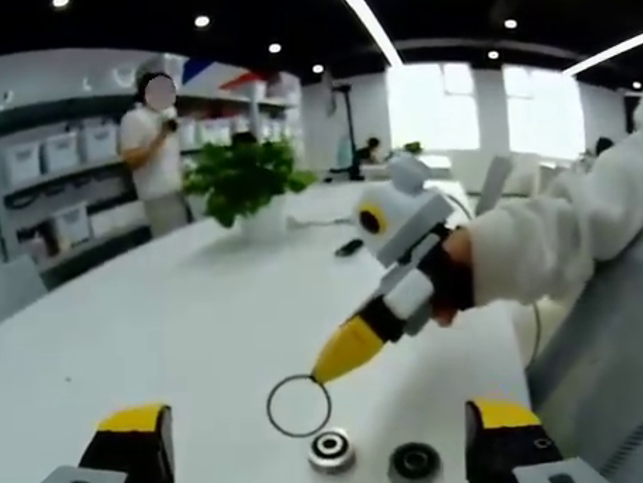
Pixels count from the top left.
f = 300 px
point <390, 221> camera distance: 24 cm
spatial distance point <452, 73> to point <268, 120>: 331 cm
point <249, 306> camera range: 49 cm
